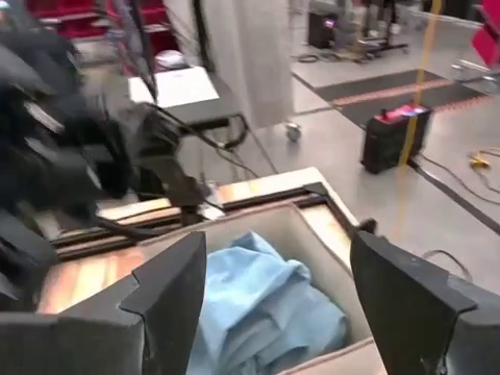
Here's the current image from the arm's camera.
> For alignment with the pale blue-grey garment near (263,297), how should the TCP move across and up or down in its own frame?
right 1.2 centimetres and down 23.0 centimetres
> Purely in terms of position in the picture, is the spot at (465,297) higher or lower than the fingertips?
lower
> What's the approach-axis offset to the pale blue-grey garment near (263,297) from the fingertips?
26.4 centimetres
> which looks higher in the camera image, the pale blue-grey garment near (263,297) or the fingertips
the fingertips
